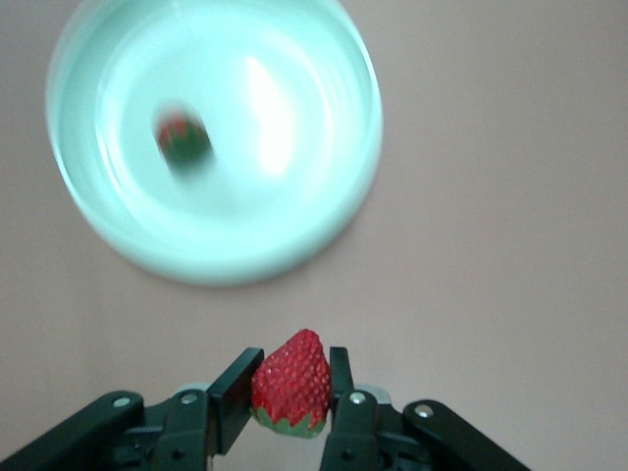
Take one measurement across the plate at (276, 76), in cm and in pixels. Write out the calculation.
True size ≈ 19.7 cm
Edges: (51, 142), (380, 142)
Apparent size = 380 - 51 = 329 px
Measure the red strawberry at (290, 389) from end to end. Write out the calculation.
True size ≈ 3.3 cm
Edges: (290, 339), (290, 435)
Apparent size = 435 - 339 = 96 px
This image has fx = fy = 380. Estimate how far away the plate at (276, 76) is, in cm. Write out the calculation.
Distance = focal length * true size / apparent size = 380 * 19.7 / 329 = 22.8 cm
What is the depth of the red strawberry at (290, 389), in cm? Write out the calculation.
Distance = focal length * true size / apparent size = 380 * 3.3 / 96 = 13.1 cm
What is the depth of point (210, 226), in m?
0.240
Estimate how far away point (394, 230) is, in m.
0.253
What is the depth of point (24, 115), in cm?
25.1
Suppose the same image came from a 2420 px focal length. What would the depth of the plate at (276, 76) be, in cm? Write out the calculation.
Distance = focal length * true size / apparent size = 2420 * 19.7 / 329 = 144.9 cm
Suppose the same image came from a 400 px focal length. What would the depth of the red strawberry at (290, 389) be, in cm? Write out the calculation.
Distance = focal length * true size / apparent size = 400 * 3.3 / 96 = 13.8 cm
